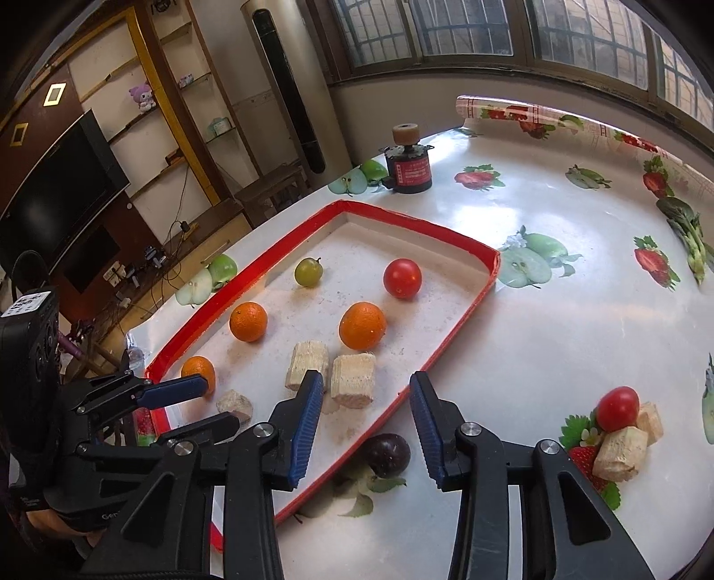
Please identify which of the red tomato at 402,275 and the beige chunk at 353,371 is nearest the camera. Reply in plain English.
Looking at the red tomato at 402,275 and the beige chunk at 353,371, what sits nearer the lens is the beige chunk.
Any idea how wide the red tomato at 402,275 is? [cm] Reply in plain English.
The width of the red tomato at 402,275 is 3.0 cm.
Let me know whether the beige chunk at 353,371 exceeds 6.1 cm in width.
No.
